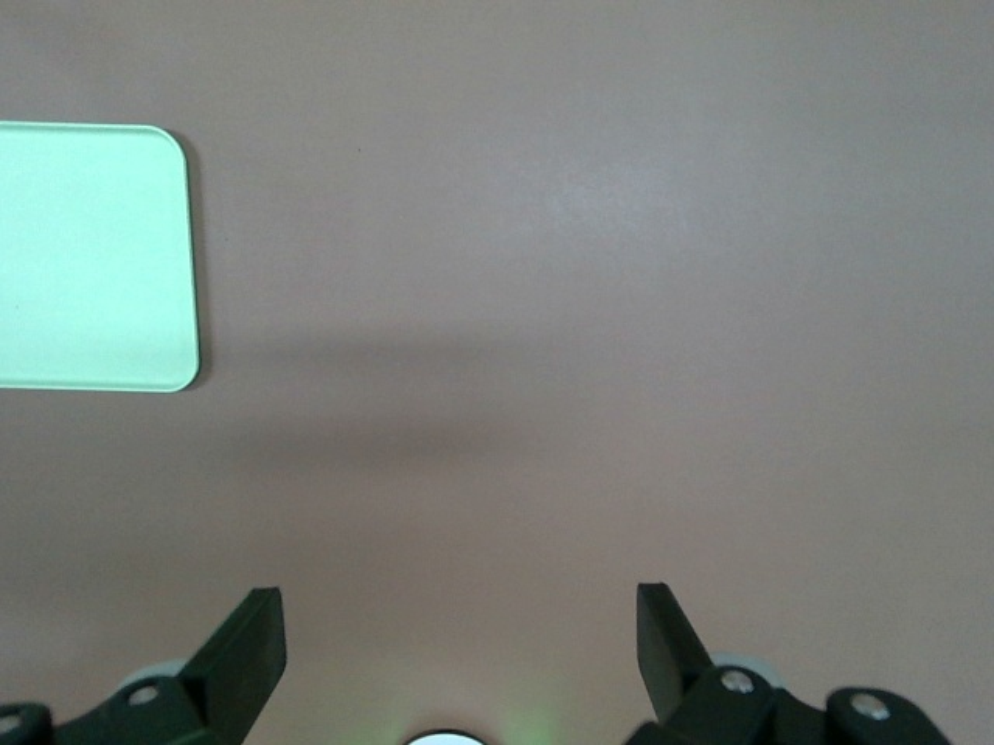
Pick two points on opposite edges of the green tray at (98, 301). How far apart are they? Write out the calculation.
Actual size ≈ 26.8 cm
Opposite edges: (99, 126), (99, 388)
Apparent size = 388 - 126 = 262 px
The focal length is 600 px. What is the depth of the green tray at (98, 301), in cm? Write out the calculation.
Depth = focal length · actual size / apparent size = 600 · 26.8 / 262 = 61.4 cm
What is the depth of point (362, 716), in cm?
71.7
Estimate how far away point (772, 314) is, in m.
0.607
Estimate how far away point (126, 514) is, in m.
0.672
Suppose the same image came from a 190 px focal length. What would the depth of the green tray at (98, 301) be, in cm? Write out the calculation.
Depth = focal length · actual size / apparent size = 190 · 26.8 / 262 = 19.4 cm
